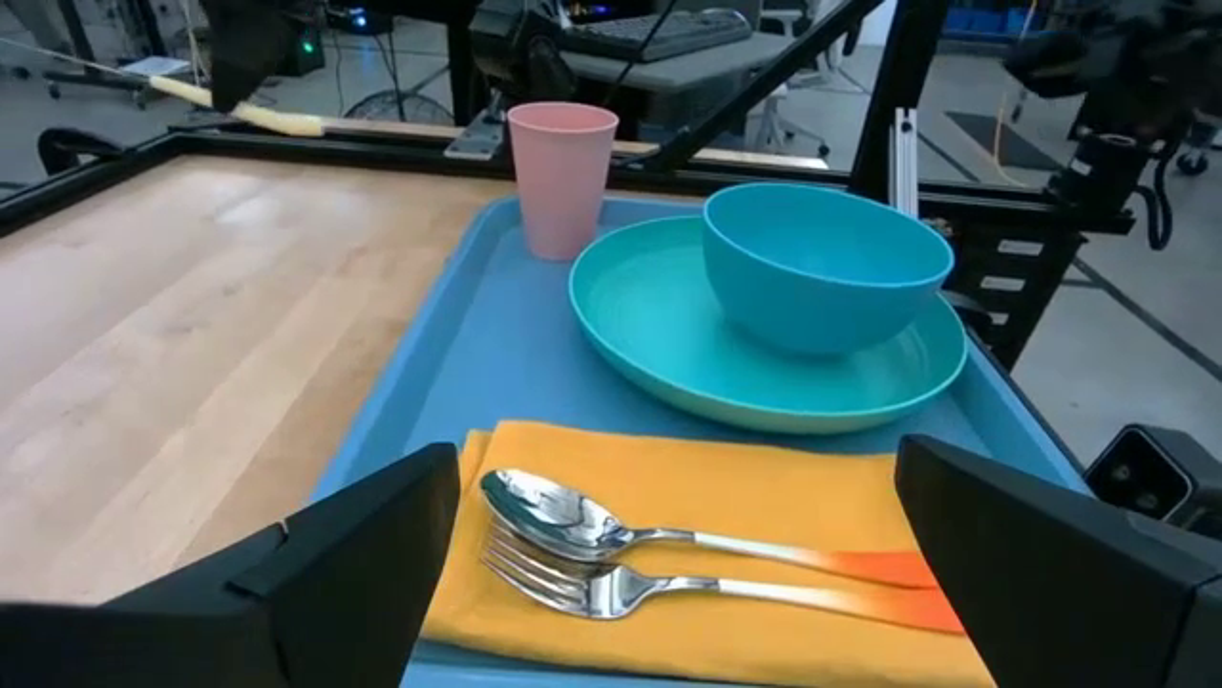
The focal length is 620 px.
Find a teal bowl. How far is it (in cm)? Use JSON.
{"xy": [850, 257], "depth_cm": 44.1}
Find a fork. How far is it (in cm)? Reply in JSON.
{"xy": [596, 591], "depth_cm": 24.8}
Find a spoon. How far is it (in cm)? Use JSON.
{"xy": [541, 507], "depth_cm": 26.5}
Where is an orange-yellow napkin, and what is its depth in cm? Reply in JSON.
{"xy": [760, 494], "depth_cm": 29.7}
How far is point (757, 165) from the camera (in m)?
0.707
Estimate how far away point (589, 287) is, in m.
0.434
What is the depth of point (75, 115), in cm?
321.9
